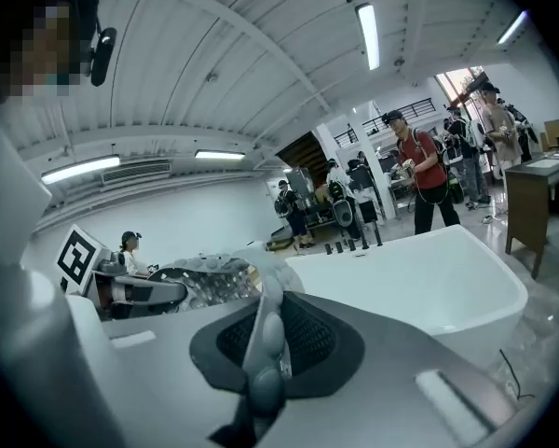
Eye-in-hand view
(1) Which sits closer to the camera, the spot at pixel column 305, row 173 or the spot at pixel column 302, row 132, in this frame?
Solution: Looks like the spot at pixel column 302, row 132.
(2) Give me the range from the camera to the spot at pixel column 277, row 119. Use centimeters.
Solution: Somewhere near 235 cm.
(3) Where along the depth axis is the spot at pixel column 192, row 242, counting from the camera, in centimeters?
Solution: About 272 cm from the camera.
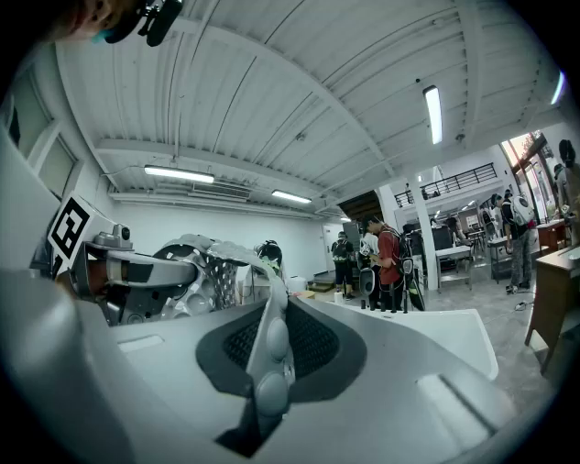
(4) Which sits closer to the camera, the spot at pixel column 298, row 227 or the spot at pixel column 178, row 202, in this frame?
Solution: Looks like the spot at pixel column 178, row 202.
(5) Give me the range from the camera to the spot at pixel column 329, row 160. Use centimeters.
Solution: Somewhere near 227 cm.
(6) Where along the depth axis is the spot at pixel column 378, row 194, counting from the camera, in centimeters?
Solution: About 306 cm from the camera.
